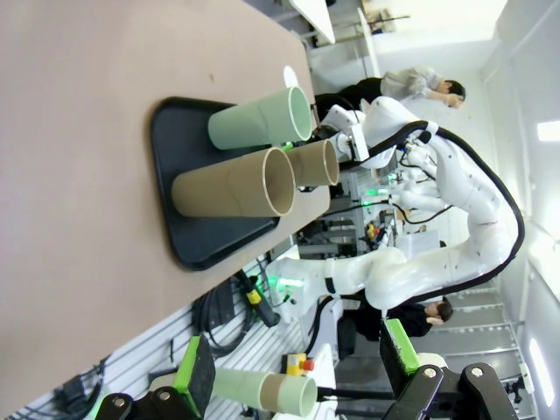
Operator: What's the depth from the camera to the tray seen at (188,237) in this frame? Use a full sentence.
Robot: The estimated depth of the tray seen at (188,237) from the camera is 0.46 m.
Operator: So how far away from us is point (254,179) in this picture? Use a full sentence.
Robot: The distance between the lens and point (254,179) is 0.36 m.
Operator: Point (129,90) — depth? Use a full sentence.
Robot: Point (129,90) lies at roughly 0.37 m from the camera.
